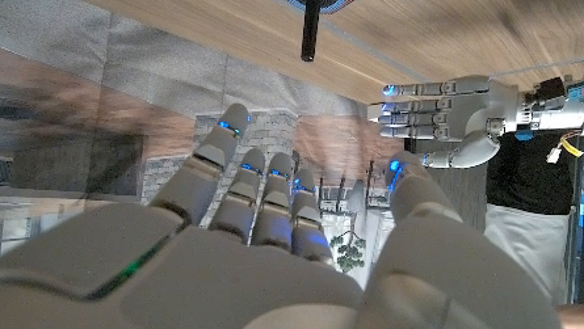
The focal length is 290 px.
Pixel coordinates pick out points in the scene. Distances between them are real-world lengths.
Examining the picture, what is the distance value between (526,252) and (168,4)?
1.414 meters

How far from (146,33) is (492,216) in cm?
137.9

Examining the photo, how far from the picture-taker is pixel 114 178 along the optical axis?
58.3 cm

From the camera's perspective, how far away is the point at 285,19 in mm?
493

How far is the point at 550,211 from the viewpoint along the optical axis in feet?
3.460

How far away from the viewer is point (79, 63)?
55.4 cm

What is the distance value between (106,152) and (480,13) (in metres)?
0.655

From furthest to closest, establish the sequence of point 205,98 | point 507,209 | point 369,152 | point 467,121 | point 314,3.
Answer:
point 507,209
point 369,152
point 205,98
point 467,121
point 314,3

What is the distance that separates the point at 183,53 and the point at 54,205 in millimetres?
341

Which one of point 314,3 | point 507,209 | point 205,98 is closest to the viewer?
point 314,3

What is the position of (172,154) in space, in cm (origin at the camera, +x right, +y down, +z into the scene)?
(-24.0, -1.8, 64.0)

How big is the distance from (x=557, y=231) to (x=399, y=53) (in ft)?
3.645

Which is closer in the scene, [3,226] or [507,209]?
[3,226]

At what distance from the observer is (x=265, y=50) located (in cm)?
62.9

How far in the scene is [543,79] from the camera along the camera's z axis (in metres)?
0.569

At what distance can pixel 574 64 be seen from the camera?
490mm

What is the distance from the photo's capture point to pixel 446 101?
1.428 feet

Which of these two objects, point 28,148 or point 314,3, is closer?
point 314,3

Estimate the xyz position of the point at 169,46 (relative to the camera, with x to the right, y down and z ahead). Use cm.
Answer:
(-23.8, -21.7, 63.1)

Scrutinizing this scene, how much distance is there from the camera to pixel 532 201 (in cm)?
109.5

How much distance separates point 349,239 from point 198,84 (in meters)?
0.661

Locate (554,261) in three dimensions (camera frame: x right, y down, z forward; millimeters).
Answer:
(1071, 366, 1042)

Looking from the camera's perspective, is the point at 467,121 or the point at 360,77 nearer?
the point at 467,121
